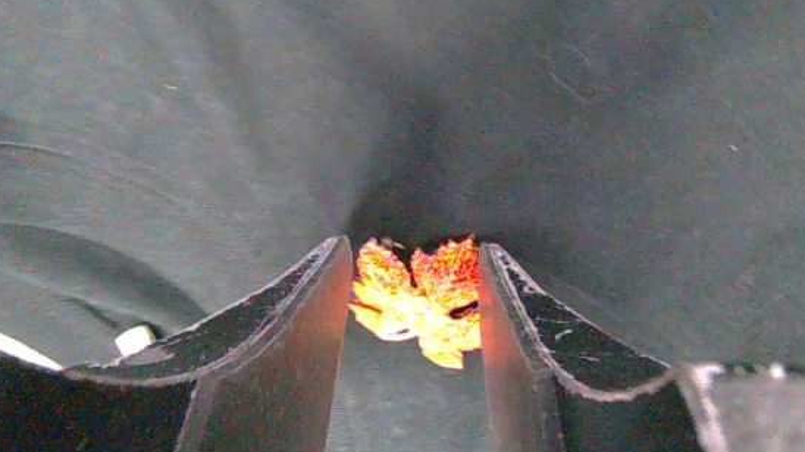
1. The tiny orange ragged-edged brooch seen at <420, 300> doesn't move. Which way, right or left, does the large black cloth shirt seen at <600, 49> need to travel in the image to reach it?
left
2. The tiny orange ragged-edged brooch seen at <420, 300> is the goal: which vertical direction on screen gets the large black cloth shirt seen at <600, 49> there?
down
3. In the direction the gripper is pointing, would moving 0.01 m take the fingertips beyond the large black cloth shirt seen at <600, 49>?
no
